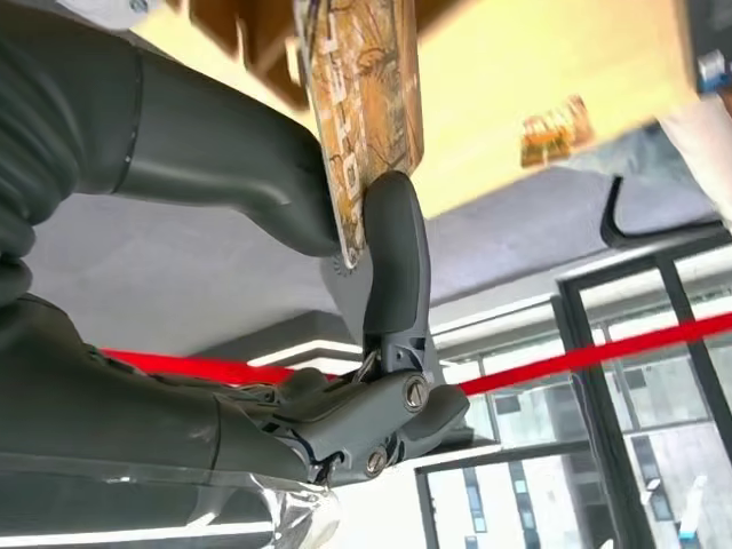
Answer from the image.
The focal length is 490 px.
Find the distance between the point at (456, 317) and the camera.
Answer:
approximately 3.76 m
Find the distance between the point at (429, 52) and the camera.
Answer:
approximately 0.38 m
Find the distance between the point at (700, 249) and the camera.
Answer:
approximately 3.18 m
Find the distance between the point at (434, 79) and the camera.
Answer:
approximately 0.41 m
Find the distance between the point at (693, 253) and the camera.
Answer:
approximately 3.19 m
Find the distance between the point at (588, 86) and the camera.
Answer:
approximately 0.44 m
